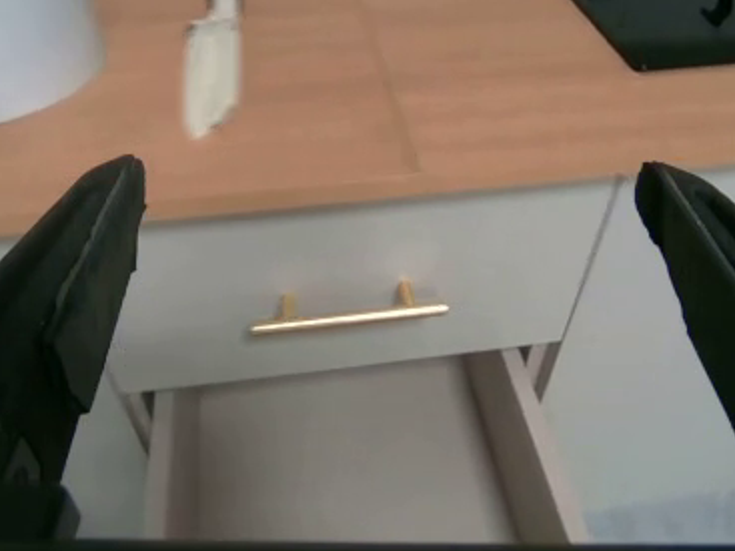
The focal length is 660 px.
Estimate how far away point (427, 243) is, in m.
0.407
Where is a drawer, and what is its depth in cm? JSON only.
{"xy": [397, 453], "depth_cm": 58.3}
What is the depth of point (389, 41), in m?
0.463
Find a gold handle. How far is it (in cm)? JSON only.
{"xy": [405, 309], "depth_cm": 42.4}
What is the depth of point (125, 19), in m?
0.496
